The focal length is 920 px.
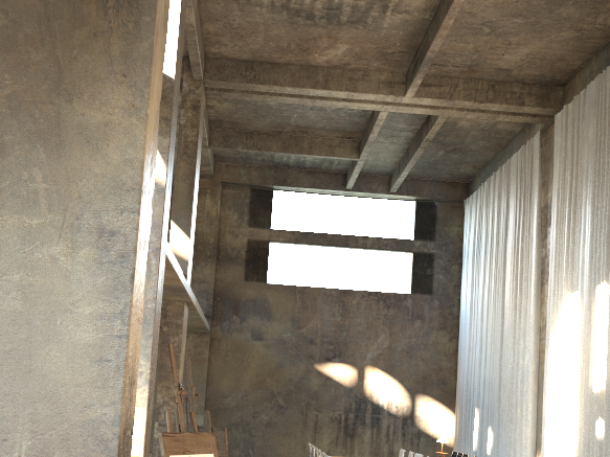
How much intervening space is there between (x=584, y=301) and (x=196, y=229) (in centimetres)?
1450

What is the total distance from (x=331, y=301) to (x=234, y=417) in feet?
15.8

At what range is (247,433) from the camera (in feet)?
94.0

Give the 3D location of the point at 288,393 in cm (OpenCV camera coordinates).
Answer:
(-53, 527, 2896)

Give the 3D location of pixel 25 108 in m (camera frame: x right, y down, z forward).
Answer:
(-1.78, -0.76, 5.93)

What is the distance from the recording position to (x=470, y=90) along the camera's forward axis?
21.2 metres

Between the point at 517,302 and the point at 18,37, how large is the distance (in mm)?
18302

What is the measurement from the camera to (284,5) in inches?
711

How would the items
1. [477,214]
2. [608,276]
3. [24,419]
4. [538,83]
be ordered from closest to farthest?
[24,419], [608,276], [538,83], [477,214]

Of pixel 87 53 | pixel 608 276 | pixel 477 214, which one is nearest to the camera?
pixel 87 53

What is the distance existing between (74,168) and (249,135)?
67.2ft

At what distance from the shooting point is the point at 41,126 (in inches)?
233

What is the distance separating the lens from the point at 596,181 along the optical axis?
18.1m

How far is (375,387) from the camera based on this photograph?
29.2 m

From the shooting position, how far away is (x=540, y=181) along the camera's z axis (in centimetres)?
2202

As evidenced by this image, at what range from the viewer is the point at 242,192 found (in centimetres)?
3010

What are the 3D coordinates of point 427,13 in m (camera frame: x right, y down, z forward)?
(2.33, -4.08, 17.99)

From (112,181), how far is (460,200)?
82.3 feet

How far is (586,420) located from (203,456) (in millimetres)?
13055

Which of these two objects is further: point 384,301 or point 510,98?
point 384,301

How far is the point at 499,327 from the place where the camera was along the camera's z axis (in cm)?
2406

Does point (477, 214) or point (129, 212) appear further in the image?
point (477, 214)

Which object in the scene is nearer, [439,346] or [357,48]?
[357,48]
